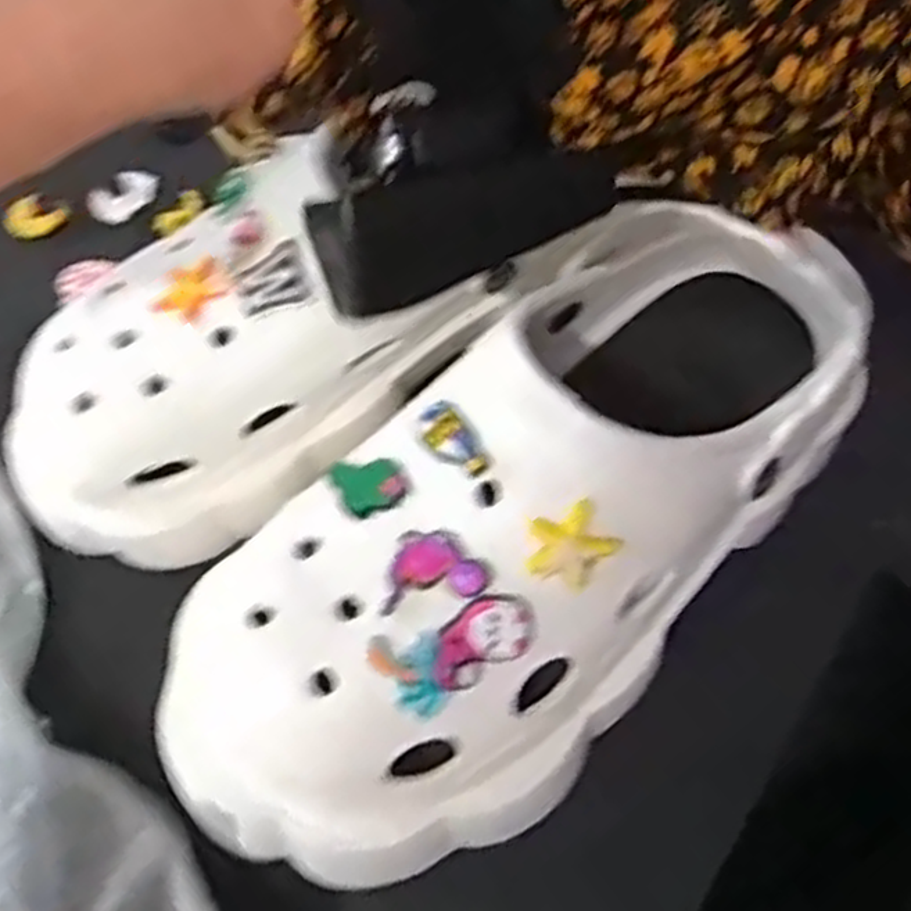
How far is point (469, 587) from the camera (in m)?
0.267
